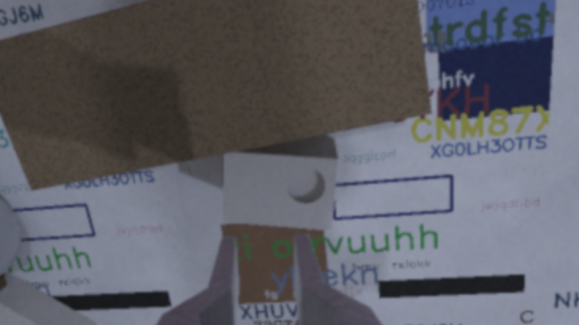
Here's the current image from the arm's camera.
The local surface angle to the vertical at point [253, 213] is 90 deg.
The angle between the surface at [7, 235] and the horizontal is 90 deg.
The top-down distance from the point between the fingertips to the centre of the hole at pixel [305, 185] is 0.015 m.
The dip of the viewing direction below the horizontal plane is 70 deg.
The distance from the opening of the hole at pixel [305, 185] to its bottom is 0.005 m.
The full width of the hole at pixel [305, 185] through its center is 0.022 m.
